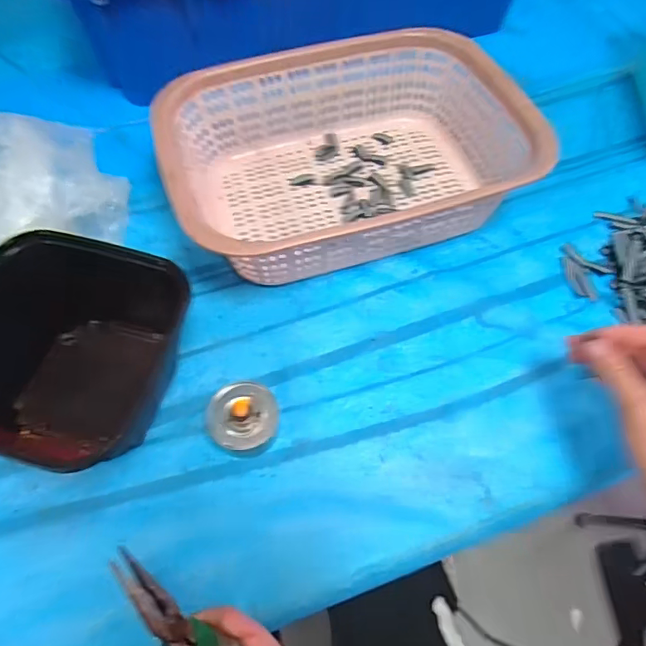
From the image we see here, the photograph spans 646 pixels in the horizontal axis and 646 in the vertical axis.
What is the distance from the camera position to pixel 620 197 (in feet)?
1.949

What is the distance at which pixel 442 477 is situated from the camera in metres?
0.423

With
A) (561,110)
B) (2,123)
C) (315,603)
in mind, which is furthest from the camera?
(561,110)

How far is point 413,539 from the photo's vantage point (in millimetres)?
410

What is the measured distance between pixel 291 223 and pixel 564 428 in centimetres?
35.2

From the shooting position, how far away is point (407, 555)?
1.342 ft

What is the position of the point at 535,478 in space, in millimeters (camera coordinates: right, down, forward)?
(185, 136, 427)

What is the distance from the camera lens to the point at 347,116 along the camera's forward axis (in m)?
0.637

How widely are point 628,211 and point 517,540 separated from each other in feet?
2.819

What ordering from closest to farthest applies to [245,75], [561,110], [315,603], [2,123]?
[315,603]
[2,123]
[245,75]
[561,110]

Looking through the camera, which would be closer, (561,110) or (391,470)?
(391,470)

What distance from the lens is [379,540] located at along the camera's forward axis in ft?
1.346

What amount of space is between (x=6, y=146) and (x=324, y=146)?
1.143 feet

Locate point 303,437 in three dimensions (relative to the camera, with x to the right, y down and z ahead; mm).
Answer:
(-18, 103, 444)

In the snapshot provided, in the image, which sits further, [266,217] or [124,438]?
[266,217]

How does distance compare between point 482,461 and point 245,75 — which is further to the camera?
point 245,75

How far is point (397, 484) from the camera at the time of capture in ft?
1.395

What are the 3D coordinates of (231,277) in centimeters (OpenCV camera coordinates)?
(-10.1, -5.0, 54.0)

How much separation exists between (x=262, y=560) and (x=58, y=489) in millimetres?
186

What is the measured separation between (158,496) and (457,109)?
0.545 metres

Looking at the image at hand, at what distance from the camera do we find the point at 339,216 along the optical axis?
566 mm

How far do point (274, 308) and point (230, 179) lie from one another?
0.604 ft

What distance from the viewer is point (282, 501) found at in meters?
0.419
